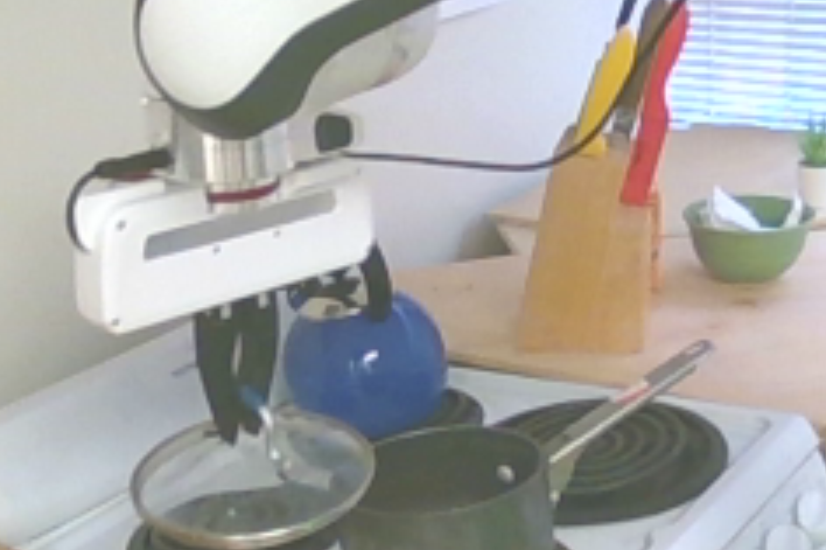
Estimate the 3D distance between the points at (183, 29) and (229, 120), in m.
0.048
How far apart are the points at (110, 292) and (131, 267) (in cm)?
1.9
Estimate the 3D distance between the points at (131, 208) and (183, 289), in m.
0.062
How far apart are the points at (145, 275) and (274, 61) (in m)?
0.200
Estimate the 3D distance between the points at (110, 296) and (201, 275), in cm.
6.1
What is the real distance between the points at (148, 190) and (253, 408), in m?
0.167
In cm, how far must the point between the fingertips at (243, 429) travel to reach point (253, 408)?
2.0
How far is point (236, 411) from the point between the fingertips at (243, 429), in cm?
2.5
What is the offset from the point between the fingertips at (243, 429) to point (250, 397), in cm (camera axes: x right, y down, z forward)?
0.6, -2.0, -1.3
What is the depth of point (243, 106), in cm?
67.5
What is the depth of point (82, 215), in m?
0.790
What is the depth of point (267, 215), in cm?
86.1
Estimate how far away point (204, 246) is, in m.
0.834
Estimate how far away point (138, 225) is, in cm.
80.0
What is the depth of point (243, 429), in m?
0.904
